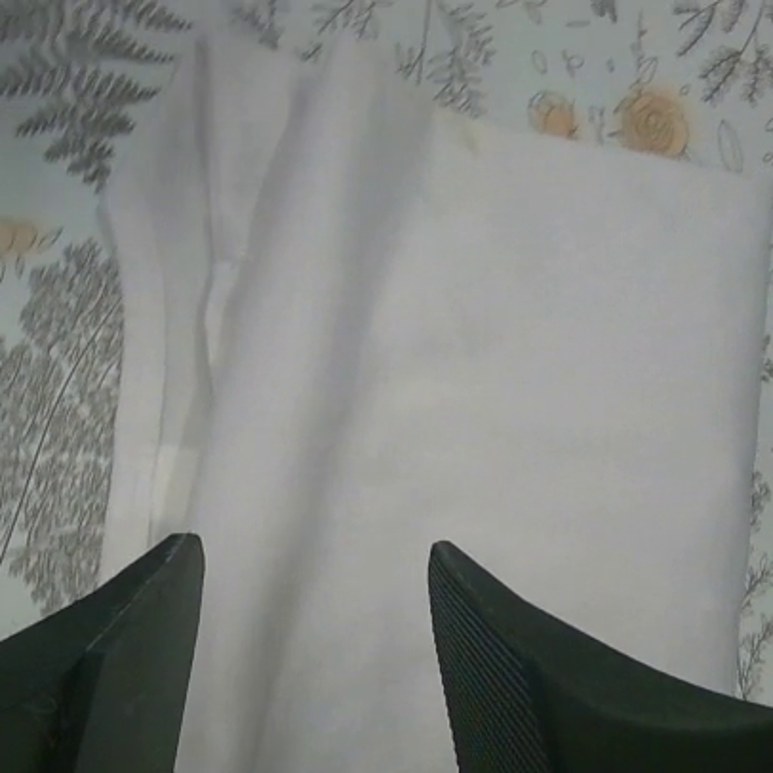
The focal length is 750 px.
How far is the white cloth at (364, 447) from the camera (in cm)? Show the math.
Actual size ≈ 22.1 cm
Endpoints: (120, 440), (752, 460)
Size in the image = √((752 - 120)² + (460 - 440)²) = 632 px
Distance = focal length × actual size / size in the image = 750 × 22.1 / 632 = 26.2 cm
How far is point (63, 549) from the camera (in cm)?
23.2
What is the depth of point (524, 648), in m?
0.089
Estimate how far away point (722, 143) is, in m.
0.273
